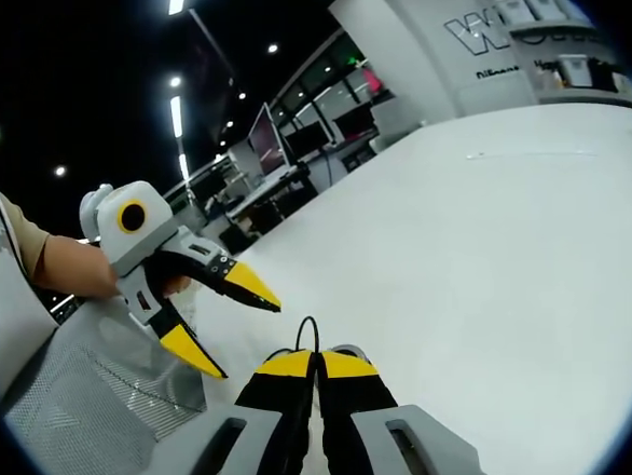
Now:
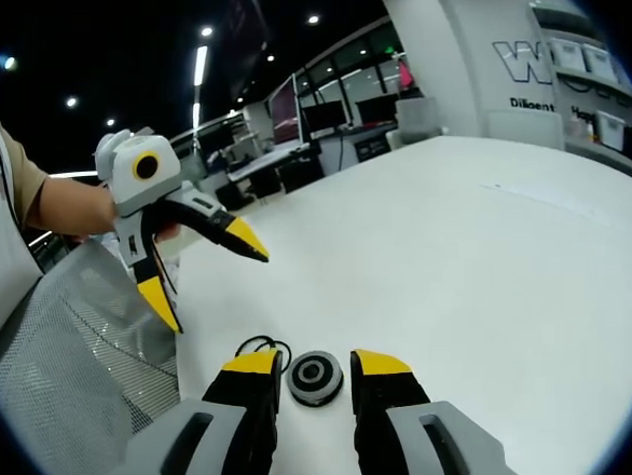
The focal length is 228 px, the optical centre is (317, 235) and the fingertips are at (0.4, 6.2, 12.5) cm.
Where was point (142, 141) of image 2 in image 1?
[123, 191]
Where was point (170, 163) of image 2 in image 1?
[159, 208]
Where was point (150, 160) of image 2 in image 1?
[135, 209]
